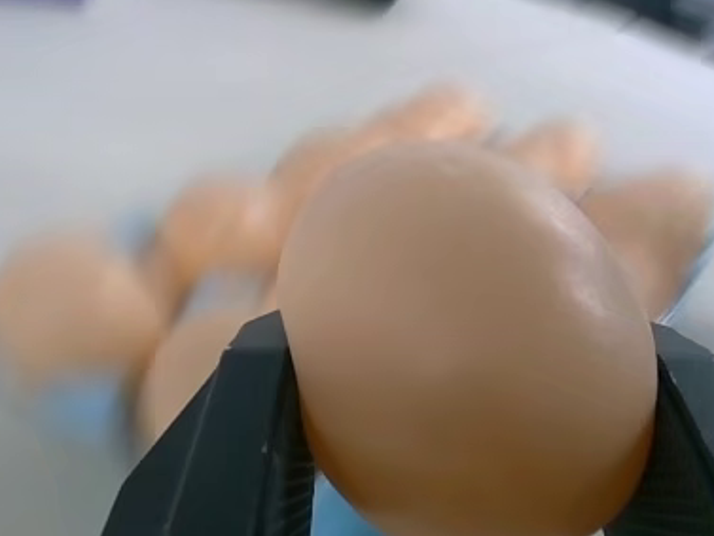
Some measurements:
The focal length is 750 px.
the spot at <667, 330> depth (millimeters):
85
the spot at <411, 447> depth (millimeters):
73
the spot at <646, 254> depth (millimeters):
243
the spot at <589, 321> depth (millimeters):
73
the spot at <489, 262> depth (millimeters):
74
